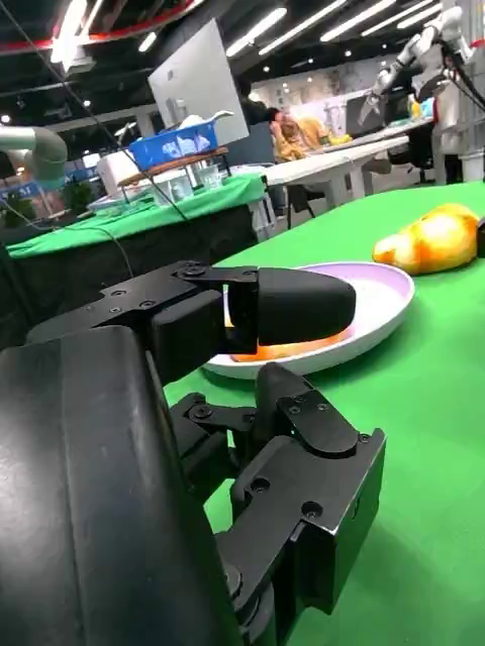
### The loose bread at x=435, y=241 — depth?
36.7 cm

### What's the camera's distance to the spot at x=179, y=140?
106.1 cm

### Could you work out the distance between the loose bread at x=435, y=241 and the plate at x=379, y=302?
9.0 cm

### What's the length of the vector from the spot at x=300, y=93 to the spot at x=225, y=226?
501.8 cm

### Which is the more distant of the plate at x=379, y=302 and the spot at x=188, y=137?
The spot at x=188, y=137

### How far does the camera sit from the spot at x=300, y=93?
520.9 cm

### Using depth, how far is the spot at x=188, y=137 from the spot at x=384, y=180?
301.2 cm

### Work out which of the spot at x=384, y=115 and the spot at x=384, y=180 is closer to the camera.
The spot at x=384, y=115

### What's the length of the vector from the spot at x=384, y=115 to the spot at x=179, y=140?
219.6 cm

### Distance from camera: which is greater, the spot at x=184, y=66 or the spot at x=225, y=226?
The spot at x=184, y=66

